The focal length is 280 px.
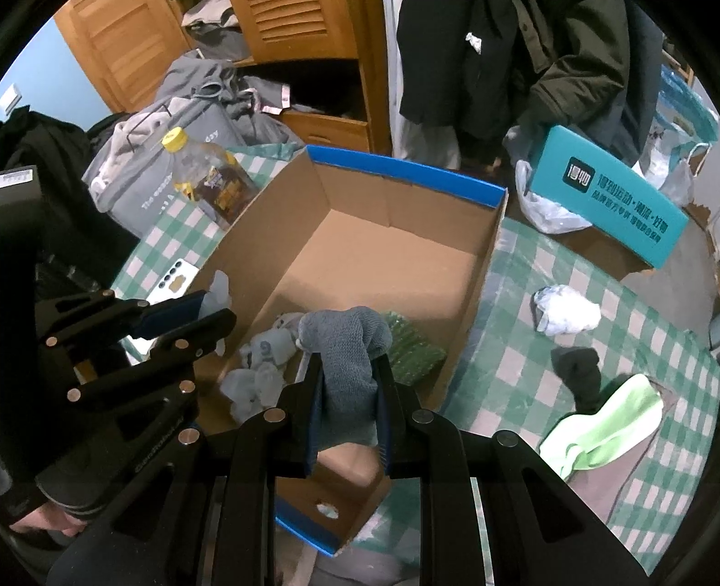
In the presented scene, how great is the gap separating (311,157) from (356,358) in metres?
0.273

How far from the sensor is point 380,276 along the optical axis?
323mm

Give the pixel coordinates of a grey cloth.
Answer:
(348, 349)

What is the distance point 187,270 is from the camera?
14.92 inches

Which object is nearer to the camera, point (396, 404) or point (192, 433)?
point (192, 433)

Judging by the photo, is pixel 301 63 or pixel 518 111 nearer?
pixel 518 111

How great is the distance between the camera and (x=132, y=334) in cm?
11.4

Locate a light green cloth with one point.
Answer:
[603, 427]

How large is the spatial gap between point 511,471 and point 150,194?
64.1 cm

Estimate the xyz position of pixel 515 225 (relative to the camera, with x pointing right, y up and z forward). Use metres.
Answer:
(0.198, 0.084, 0.310)

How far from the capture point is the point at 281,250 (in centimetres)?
32.5

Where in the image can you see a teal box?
[607, 199]

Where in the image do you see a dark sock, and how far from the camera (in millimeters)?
(580, 367), 218 millimeters

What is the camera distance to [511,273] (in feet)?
0.950

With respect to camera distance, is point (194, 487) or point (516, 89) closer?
point (194, 487)

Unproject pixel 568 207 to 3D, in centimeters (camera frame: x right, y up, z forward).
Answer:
(36.8, 14.9, 37.8)

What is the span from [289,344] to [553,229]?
466mm

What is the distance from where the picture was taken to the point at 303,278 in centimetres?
33.9

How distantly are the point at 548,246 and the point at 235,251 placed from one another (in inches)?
14.45

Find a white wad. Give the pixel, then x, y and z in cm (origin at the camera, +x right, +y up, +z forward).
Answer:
(566, 313), at (21.6, -2.1, 23.5)

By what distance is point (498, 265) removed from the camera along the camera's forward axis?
296 millimetres

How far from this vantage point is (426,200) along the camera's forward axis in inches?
10.82
